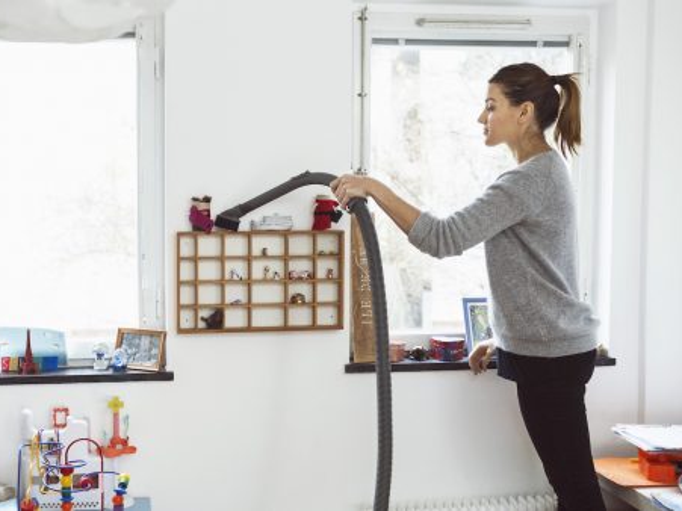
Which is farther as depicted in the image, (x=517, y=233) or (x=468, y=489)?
(x=468, y=489)

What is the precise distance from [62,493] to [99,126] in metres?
1.03

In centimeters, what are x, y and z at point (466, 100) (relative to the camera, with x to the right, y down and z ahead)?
(39, -48, 273)

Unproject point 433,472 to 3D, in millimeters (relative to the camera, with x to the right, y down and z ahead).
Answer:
(277, 653, 2637)

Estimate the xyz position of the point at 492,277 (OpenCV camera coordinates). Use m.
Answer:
(0.37, 0.05, 2.17)

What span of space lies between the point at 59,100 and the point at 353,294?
39.8 inches

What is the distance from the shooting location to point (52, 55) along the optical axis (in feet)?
8.06

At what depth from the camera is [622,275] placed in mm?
2722

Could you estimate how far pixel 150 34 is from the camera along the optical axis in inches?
97.2

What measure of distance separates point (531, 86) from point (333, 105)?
0.61 m

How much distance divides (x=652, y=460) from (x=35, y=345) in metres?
1.76

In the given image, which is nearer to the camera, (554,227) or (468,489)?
(554,227)

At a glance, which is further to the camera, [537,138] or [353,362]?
[353,362]

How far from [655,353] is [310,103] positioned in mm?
1324

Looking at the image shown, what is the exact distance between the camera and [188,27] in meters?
2.40

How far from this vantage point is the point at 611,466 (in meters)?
2.58

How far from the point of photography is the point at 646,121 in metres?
2.72

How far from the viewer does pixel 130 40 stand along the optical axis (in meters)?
2.49

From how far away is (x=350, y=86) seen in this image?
2511 mm

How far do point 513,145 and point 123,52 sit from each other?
1.15m

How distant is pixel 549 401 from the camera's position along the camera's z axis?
7.14 ft
